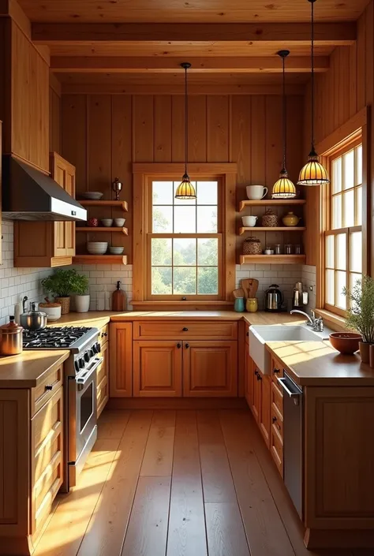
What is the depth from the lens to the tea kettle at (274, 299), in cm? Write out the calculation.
Edge pixels: (274, 284), (274, 312)
Real size parallel to the image plane ≈ 29.6 cm
Size in the image = 312 − 284 = 28 px
Focal length ≈ 480 px
Depth = focal length × real size / size in the image = 480 × 29.6 / 28 = 507.4 cm
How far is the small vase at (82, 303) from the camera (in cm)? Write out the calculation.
Edge pixels: (82, 295), (82, 313)
Real size parallel to the image plane ≈ 19.0 cm
Size in the image = 313 − 295 = 18 px
Depth = focal length × real size / size in the image = 480 × 19.0 / 18 = 506.7 cm
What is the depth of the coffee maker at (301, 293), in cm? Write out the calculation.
Edge pixels: (300, 282), (299, 308)
Real size parallel to the image plane ≈ 27.8 cm
Size in the image = √((300 − 299)² + (308 − 282)²) = 26 px
Depth = focal length × real size / size in the image = 480 × 27.8 / 26 = 513.2 cm
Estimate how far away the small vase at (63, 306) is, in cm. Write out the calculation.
Edge pixels: (62, 296), (62, 314)
Real size parallel to the image plane ≈ 18.6 cm
Size in the image = 314 − 296 = 18 px
Depth = focal length × real size / size in the image = 480 × 18.6 / 18 = 496.0 cm
